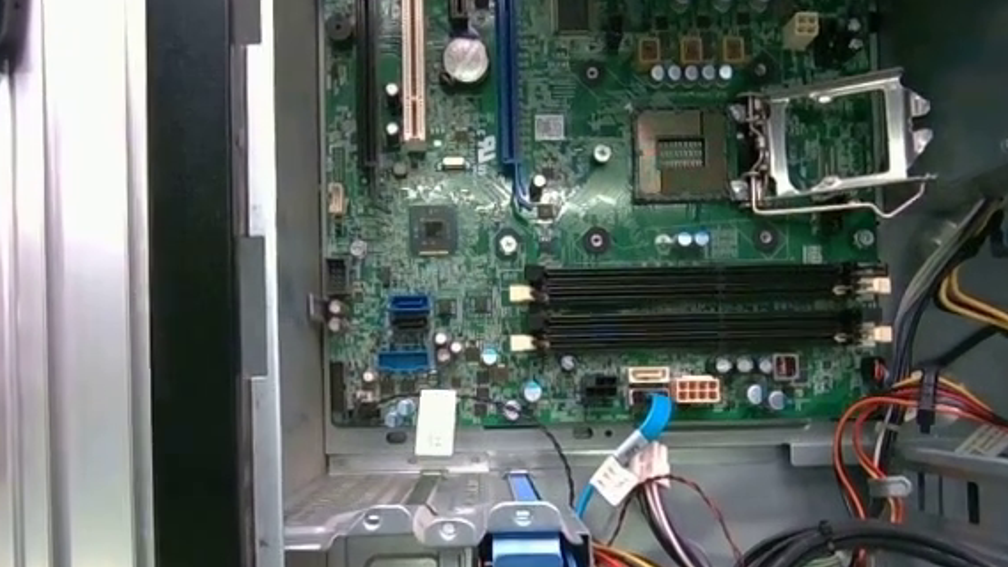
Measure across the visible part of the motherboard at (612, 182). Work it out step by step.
True size ≈ 22.0 cm
Opposite edges: (325, 186), (835, 180)
Size in the image = √((835 - 325)² + (186 - 180)²) = 510 px
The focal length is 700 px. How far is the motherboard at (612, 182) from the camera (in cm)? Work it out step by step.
Distance from the camera = focal length × true size / size in the image = 700 × 22.0 / 510 = 30.2 cm
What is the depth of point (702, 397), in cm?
30.2
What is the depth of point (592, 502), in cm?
31.8
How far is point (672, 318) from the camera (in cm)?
30.5
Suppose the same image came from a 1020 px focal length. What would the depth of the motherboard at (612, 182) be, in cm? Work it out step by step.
Distance from the camera = focal length × true size / size in the image = 1020 × 22.0 / 510 = 44.0 cm
